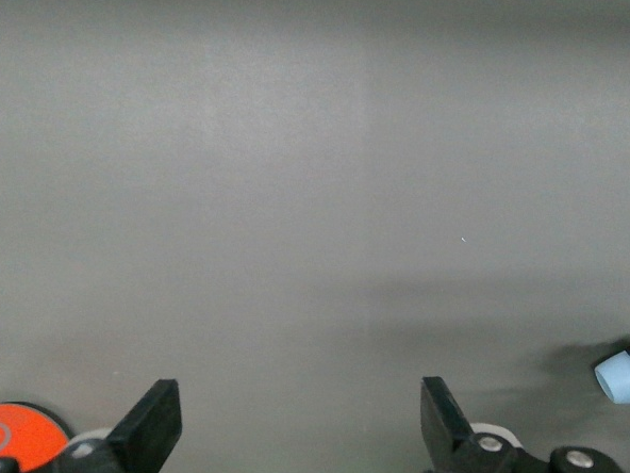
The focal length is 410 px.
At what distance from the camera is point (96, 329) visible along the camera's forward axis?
610 mm

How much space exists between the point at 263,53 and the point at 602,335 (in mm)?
627

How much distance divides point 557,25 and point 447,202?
0.27 metres

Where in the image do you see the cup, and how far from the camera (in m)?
(627, 375), 0.531 m

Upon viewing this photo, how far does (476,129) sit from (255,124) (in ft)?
0.97

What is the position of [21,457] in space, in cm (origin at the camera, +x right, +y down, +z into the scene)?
(-41.9, 31.6, 59.0)

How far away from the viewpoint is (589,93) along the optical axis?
54.1 centimetres

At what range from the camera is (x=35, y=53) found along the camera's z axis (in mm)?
555

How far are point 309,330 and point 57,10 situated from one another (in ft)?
1.77

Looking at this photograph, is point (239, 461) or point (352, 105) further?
point (239, 461)

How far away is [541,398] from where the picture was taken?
60.7 centimetres

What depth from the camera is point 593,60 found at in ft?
1.75

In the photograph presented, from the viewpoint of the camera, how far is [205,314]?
0.60 metres

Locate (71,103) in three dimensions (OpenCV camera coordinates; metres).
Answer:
(-0.325, -0.177, 0.563)

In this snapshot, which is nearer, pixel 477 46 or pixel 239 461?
pixel 477 46

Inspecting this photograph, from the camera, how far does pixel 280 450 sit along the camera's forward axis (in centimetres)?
63.1

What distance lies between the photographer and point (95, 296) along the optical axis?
60.2cm

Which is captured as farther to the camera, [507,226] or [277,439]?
[277,439]
